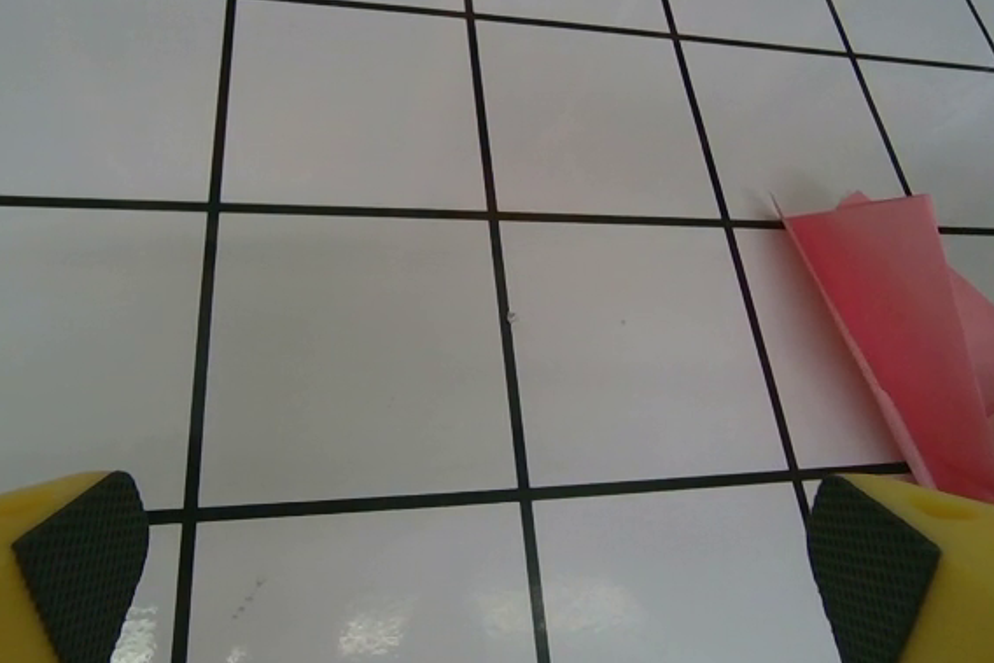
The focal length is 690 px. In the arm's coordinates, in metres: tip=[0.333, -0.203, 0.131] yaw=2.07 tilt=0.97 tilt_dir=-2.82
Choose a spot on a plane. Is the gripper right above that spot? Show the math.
Plane: pixel (909, 338)
Going straight down, the gripper lands at: (370, 565)
Offset right in the image ≈ 0.193 m
Offset up in the image ≈ 0.079 m
Image right, in the arm's axes = (cos(yaw), sin(yaw)) = (cos(2.07), sin(2.07)) = (-0.479, 0.878)
Image up, in the arm's axes = (-sin(yaw), cos(yaw)) = (-0.878, -0.479)
Move = offset right × image right + offset up × image up = 0.193 × (-0.479, 0.878) + 0.079 × (-0.878, -0.479) = (-0.162, 0.132) m
Goal = tip + move = (0.333, -0.203) + (-0.162, 0.132) = (0.171, -0.071) m
Distance to move = √((-0.162)² + 0.132²) = 0.209 m
Lined up (within 0.02 m)? 0.209 ≥ 0.02, so no
